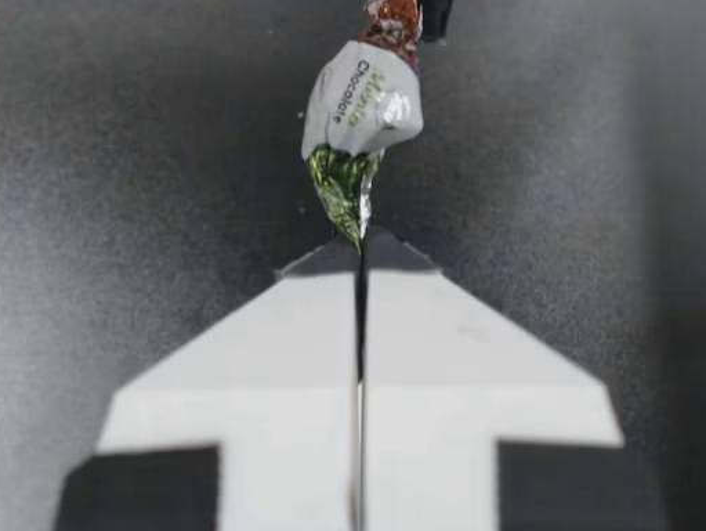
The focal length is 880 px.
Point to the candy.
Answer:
(366,104)

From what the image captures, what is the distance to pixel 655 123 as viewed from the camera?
42.0cm

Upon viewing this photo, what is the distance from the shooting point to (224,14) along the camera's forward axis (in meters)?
0.438

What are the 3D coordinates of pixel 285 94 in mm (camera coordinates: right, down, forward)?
(-32, -81, 420)

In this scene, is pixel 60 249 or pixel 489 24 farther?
pixel 489 24

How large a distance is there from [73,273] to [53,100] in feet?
0.300

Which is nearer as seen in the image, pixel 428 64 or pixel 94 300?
pixel 94 300

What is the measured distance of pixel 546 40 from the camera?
439 millimetres

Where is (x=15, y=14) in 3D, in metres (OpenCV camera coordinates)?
(-0.166, -0.124, 0.434)

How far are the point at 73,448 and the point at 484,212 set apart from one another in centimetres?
20.1

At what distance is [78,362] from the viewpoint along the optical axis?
360 mm

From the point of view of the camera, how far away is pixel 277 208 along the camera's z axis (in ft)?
1.292

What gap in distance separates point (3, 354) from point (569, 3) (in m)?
0.318

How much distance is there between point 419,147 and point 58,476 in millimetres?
211

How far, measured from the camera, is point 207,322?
1.211ft

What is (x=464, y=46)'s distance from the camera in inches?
17.14

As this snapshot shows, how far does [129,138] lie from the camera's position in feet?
1.333
